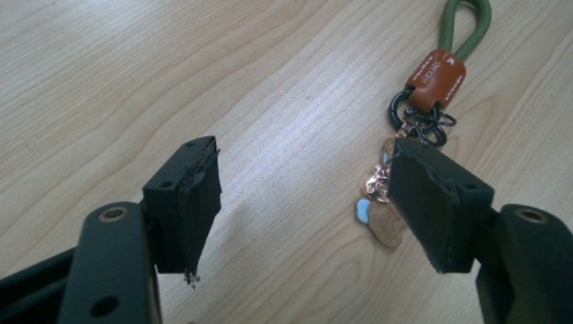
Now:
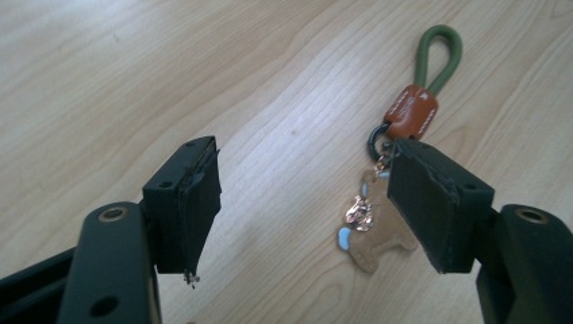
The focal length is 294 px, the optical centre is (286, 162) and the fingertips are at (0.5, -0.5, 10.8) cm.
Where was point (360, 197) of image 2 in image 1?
[380, 166]
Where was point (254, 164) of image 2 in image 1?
[264, 128]
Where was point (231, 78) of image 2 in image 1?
[240, 40]
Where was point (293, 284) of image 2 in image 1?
[306, 258]
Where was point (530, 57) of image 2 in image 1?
[565, 26]
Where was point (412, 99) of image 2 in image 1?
[437, 64]
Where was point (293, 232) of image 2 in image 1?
[307, 203]
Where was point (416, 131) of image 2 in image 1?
[443, 98]
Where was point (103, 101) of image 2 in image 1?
[100, 60]
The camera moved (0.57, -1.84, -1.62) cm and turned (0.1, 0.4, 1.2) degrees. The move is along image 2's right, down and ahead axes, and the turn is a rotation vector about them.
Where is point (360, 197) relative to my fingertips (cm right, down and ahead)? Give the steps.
Match in image 1: (380, 166)
Lens distortion: small
Without the rotation = (380, 166) rotated by (-0.1, -0.4, -1.2) degrees = (378, 165)
Parallax in y = 165 - 197 = -32 px
Pixels from centre = 165 - 162 = 3 px
Depth = (focal length * move down - pixels from centre * move ahead) / parallax = (294 * (-1.84) - 3 * (-1.62)) / (-32) = (-540.96 - (-4.86)) / (-32) = -536.1 / (-32) = 16.8 cm
Right of the camera = (x - centre x) * depth / focal length = (360 - 286) * 16.8 / 294 = 4.2 cm
Down from the camera = (y - centre y) * depth / focal length = (197 - 162) * 16.8 / 294 = 2.0 cm
From the fingertips = (right, down, depth) - fingertips = (4.2, 2.0, 16.8) - (0.5, -0.5, 10.8) = (3.7, 2.5, 6.0) cm
Between the fingers? no
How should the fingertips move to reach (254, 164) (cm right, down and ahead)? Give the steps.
Match in image 1: (264, 128)
Lens distortion: small
Without the rotation = (264, 128) rotated by (-0.1, -0.4, -1.2) degrees = (261, 129)
Parallax in y = 129 - 164 = -35 px
Pixels from centre = 129 - 162 = -33 px
Depth = (focal length * move down - pixels from centre * move ahead) / parallax = (294 * (-1.84) - (-33) * (-1.62)) / (-35) = (-540.96 - 53.46) / (-35) = -594.42 / (-35) = 17.0 cm
Right of the camera = (x - centre x) * depth / focal length = (254 - 286) * 17.0 / 294 = -1.9 cm
Down from the camera = (y - centre y) * depth / focal length = (164 - 162) * 17.0 / 294 = 0.1 cm
From the fingertips = (right, down, depth) - fingertips = (-1.9, 0.1, 17.0) - (0.5, -0.5, 10.8) = (-2.4, 0.6, 6.2) cm
Between the fingers? no
